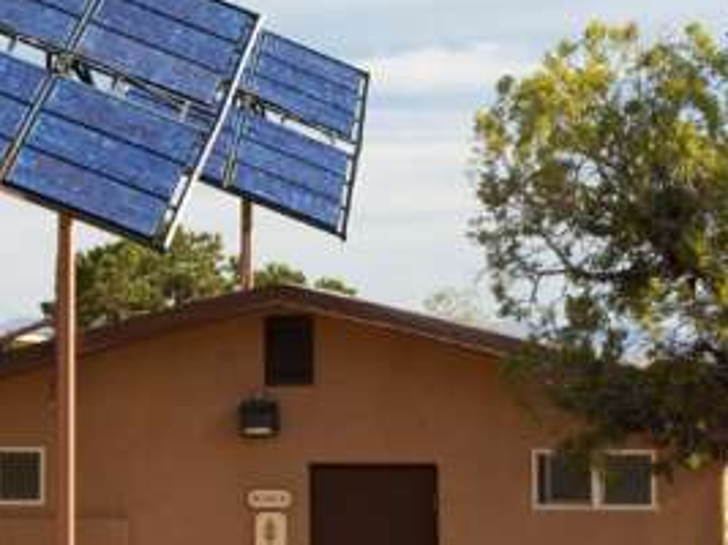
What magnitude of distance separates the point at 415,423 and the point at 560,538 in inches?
53.6

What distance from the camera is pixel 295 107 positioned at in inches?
947

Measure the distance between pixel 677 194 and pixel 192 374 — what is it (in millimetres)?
5856

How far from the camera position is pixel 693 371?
15.0 m

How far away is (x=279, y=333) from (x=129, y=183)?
221 cm

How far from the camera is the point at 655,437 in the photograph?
15521mm

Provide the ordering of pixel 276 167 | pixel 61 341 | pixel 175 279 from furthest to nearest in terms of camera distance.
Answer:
1. pixel 175 279
2. pixel 276 167
3. pixel 61 341

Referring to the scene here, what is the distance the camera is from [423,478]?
19.9 meters

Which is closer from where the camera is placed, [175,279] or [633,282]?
[633,282]

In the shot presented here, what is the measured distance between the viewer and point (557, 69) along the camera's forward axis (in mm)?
15756

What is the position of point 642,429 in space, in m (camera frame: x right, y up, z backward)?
(1.60, -0.91, -15.46)

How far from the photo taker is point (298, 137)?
2375cm

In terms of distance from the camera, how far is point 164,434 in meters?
20.1

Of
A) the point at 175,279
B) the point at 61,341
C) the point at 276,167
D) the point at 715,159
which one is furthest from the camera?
the point at 175,279

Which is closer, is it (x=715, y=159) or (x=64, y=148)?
(x=715, y=159)

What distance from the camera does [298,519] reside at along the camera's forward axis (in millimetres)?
19870

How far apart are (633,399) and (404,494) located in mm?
4819

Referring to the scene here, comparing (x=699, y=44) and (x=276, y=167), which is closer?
(x=699, y=44)

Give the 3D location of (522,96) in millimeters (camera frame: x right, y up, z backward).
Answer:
(923, 1027, -15668)

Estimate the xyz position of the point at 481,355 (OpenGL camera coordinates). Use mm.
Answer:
(864, -613, -19732)

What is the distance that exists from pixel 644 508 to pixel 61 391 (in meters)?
4.46

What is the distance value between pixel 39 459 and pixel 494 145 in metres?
5.97

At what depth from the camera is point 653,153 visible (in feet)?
50.0
